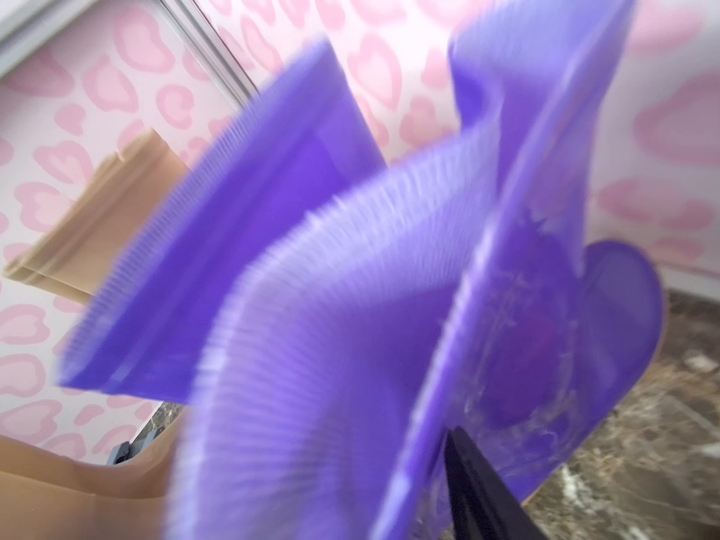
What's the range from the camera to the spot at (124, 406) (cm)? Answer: around 55.6 cm
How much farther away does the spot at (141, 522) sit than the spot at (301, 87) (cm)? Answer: around 13.3 cm
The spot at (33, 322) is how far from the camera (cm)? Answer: around 44.8 cm
